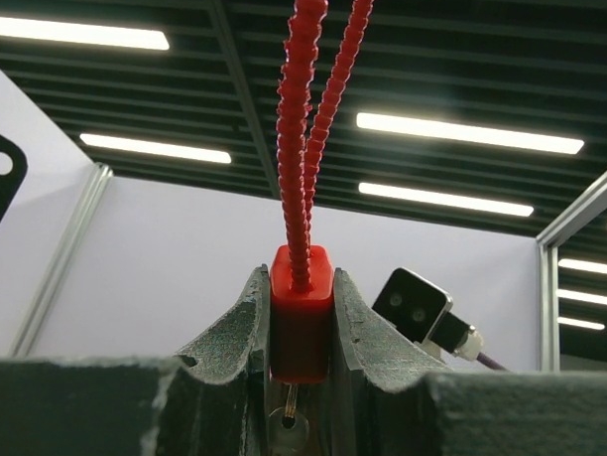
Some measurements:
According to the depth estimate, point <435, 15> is 1.77 m from the camera.
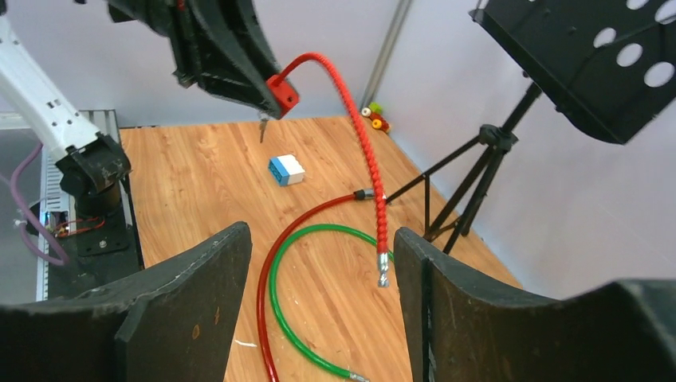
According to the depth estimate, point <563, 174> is 0.67 m from the camera.
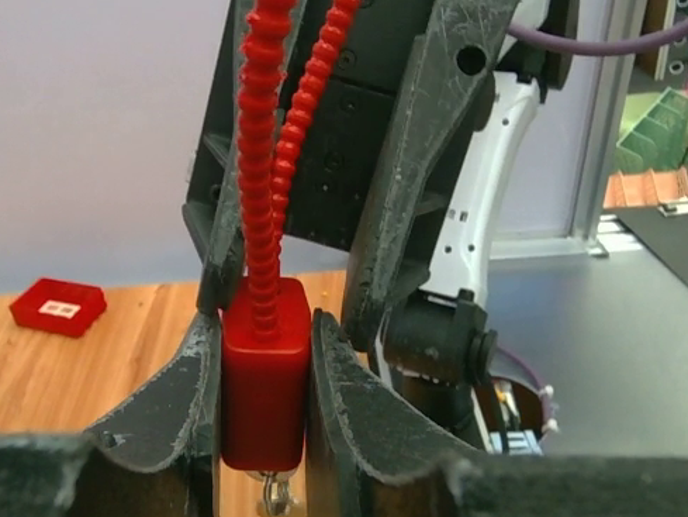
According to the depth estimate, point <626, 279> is 0.77 m from the camera.
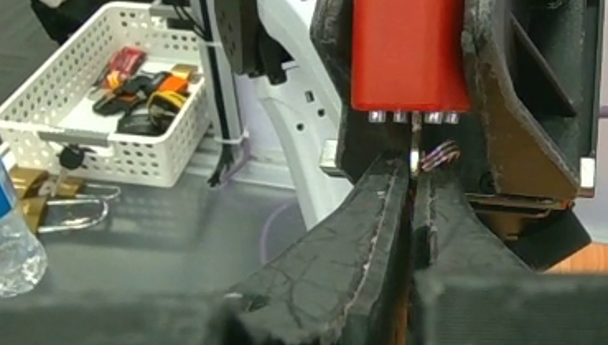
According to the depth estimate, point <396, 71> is 0.12 m from the camera.
